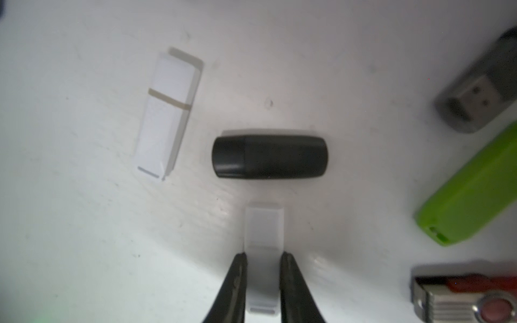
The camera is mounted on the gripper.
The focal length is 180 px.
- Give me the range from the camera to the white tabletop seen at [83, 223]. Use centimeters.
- Approximately 10 cm.
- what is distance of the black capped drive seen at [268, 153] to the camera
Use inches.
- Approximately 3 in.
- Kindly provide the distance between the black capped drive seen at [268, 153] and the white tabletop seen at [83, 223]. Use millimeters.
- Approximately 108 mm.
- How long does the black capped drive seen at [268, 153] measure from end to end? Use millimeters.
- Approximately 52 mm.
